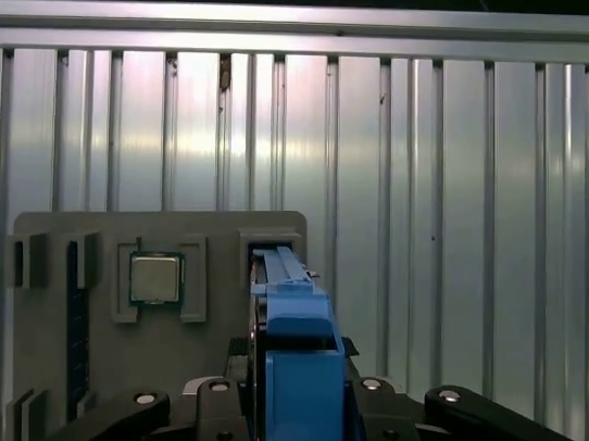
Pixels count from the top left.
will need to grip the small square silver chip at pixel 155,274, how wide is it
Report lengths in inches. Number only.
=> 1.3
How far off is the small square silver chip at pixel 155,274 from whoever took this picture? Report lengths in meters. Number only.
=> 0.292
